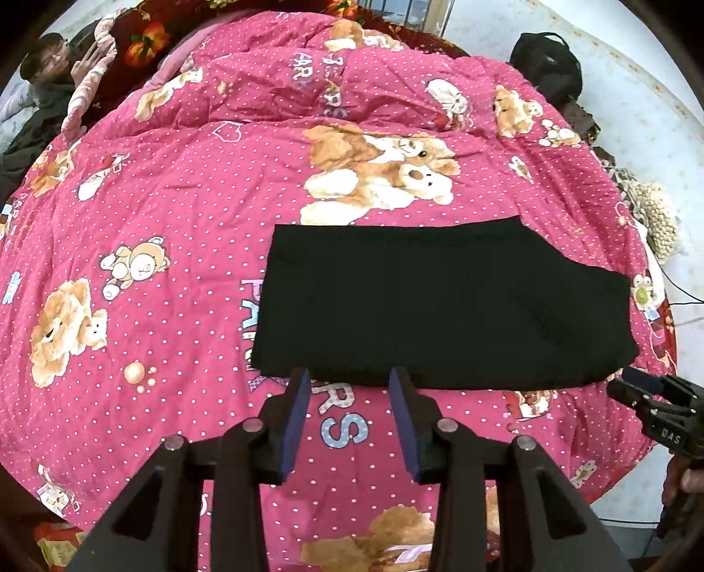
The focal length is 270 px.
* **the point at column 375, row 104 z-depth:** 37 cm
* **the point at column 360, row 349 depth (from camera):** 25 cm
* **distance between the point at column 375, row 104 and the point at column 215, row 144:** 27 cm
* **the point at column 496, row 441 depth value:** 7 cm
